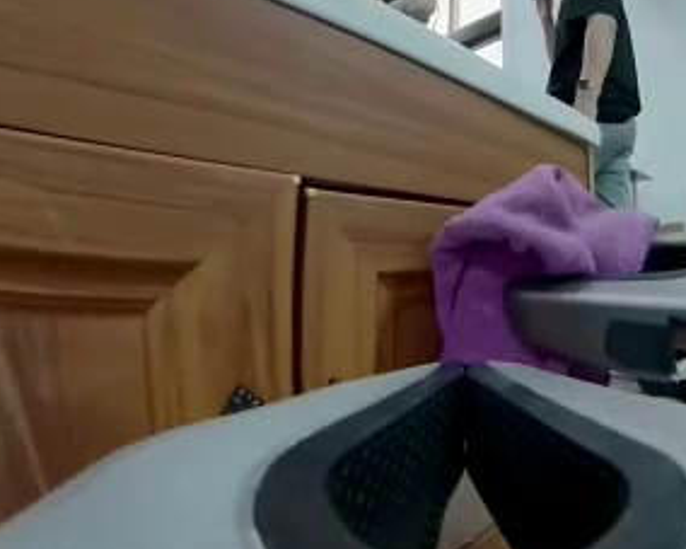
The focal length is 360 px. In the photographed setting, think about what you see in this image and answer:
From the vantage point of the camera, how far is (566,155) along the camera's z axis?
10.04 inches

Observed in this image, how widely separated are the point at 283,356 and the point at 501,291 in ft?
0.311

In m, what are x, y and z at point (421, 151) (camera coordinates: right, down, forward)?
(0.038, -0.063, 0.177)

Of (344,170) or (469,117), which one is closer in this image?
(344,170)

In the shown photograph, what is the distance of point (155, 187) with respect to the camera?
122 millimetres

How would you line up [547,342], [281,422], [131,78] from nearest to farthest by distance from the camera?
[281,422] → [131,78] → [547,342]

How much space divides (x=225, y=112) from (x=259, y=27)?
0.039m

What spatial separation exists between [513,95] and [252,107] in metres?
0.177

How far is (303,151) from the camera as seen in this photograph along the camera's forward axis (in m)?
0.147

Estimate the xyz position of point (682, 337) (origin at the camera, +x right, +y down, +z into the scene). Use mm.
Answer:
(103, 27, 85)

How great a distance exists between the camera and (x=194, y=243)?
131 millimetres

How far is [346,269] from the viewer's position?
0.162m

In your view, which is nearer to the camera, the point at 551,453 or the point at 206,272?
the point at 551,453

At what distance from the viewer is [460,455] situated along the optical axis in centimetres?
10.7

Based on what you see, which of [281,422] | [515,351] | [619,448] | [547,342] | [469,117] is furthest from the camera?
[469,117]

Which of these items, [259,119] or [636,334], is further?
[259,119]

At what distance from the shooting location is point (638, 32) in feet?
5.002

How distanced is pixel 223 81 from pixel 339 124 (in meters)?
0.051

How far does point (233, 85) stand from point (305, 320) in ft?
0.310

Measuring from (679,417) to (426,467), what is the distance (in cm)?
6.3

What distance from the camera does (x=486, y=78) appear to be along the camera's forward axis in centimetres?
19.5

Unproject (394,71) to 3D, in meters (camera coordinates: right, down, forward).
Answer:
(0.022, -0.101, 0.164)

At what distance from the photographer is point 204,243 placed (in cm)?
13.2
